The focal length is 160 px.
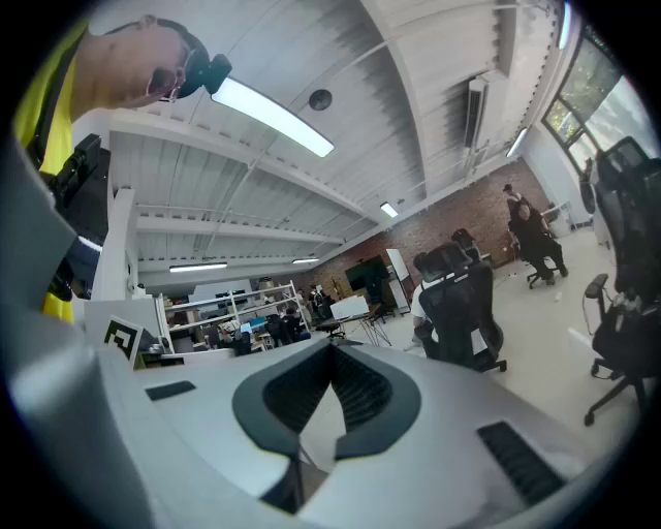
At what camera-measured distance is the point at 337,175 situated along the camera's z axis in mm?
2416

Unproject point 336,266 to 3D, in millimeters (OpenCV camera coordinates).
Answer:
(195, 154, 5886)

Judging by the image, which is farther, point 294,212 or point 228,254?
point 228,254

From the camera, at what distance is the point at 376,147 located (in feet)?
6.619

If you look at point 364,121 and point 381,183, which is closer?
point 364,121

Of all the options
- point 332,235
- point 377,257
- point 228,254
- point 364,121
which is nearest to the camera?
point 364,121

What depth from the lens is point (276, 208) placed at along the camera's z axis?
2.685 metres

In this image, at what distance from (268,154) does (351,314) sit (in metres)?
2.446

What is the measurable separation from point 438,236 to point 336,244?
3386mm

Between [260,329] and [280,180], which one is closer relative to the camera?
[280,180]

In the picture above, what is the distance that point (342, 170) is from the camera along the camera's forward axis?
2353mm

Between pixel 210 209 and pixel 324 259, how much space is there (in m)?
4.364

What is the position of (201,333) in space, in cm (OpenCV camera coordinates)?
(-256.5, 141.8, 243.9)

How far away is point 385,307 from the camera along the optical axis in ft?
14.659

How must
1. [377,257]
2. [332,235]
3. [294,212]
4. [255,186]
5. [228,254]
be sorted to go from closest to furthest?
[255,186] < [294,212] < [228,254] < [377,257] < [332,235]

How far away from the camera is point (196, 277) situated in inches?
127.60

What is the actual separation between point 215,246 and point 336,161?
9.995ft

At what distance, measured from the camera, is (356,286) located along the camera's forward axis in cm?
484.4

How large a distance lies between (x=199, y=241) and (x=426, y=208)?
5.758 m

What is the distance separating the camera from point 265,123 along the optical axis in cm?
93.4

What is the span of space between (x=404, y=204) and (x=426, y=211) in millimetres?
679

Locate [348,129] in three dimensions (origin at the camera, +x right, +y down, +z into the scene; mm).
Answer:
(217, -1636, 1595)

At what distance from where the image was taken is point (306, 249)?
5.530 meters
